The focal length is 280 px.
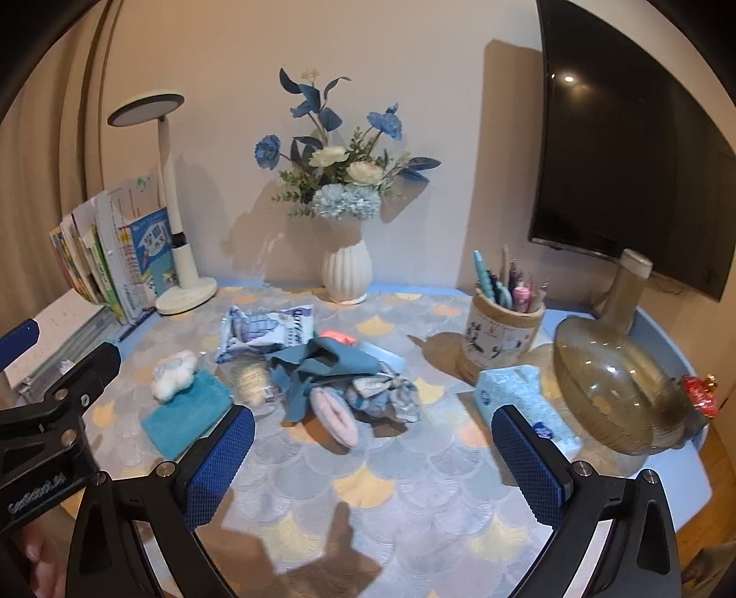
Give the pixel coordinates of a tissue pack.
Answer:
(520, 400)

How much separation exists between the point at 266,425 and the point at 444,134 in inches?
21.30

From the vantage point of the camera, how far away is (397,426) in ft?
0.998

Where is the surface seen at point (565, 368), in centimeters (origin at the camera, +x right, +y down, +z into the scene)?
(22.3, 5.0, 26.9)

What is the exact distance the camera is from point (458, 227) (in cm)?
52.3

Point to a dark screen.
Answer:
(621, 147)

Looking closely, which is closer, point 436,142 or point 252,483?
point 252,483

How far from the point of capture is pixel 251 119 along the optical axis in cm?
41.0

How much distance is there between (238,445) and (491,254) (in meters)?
0.582

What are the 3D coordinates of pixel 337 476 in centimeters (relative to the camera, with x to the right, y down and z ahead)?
(-3.3, 14.9, 25.0)

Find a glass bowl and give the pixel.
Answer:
(607, 391)

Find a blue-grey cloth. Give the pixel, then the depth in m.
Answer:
[322, 368], 0.275 m

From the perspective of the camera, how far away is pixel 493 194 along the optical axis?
1.561ft

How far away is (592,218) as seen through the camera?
1.252 feet

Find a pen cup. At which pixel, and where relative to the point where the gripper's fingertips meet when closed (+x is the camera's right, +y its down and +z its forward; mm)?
(499, 331), offset (145, -29, 171)

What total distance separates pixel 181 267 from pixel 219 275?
105 mm

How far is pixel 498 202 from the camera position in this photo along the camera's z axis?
0.484 m

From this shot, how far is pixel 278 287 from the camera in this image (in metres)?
0.578

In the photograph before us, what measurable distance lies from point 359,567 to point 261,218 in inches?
23.64

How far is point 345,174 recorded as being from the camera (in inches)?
16.15

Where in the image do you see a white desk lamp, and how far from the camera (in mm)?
[177, 230], 491 mm

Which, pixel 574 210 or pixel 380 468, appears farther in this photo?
pixel 574 210

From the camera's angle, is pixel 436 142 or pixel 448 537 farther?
pixel 436 142
